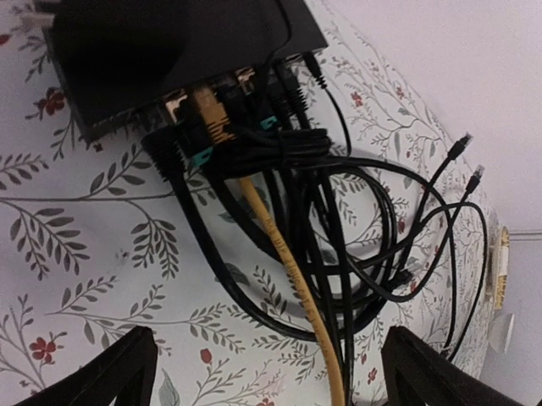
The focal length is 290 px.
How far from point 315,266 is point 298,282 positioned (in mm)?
21

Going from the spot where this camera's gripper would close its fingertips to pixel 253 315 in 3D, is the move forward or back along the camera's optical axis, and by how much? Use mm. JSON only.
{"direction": "forward", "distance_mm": 43}

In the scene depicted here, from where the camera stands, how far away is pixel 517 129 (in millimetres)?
296

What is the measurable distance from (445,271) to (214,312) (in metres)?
0.337

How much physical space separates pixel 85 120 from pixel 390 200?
22.8 cm

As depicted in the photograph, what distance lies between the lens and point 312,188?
17.1 cm

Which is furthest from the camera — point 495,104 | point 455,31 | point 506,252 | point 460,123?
point 506,252

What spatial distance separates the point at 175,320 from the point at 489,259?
694 mm

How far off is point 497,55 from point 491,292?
21.50 inches

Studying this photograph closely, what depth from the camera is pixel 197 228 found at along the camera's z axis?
12.5 cm

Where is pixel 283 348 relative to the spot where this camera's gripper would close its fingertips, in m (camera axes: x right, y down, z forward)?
(0.009, 0.045, 0.076)

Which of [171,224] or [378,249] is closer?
[171,224]

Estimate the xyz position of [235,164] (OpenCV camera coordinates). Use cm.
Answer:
(-1.4, -1.5, 12.5)

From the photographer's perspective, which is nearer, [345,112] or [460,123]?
[345,112]

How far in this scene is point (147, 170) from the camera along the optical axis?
129mm

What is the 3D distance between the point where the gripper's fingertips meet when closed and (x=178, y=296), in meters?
0.061

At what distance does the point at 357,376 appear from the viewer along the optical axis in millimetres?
216

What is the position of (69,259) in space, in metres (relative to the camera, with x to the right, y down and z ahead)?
(-0.088, 0.026, 0.105)

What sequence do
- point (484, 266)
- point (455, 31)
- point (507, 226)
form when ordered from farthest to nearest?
point (507, 226) → point (484, 266) → point (455, 31)

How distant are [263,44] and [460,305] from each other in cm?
48.6

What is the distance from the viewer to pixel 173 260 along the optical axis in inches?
5.28

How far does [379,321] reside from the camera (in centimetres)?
23.6

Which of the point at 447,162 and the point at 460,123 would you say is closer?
the point at 447,162

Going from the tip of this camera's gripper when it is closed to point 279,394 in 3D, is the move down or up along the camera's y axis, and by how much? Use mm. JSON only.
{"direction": "down", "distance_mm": 81}

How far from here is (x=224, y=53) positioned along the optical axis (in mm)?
124

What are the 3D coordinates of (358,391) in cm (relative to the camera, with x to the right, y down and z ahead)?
(8.3, 17.7, 21.7)

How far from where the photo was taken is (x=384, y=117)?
0.840 feet
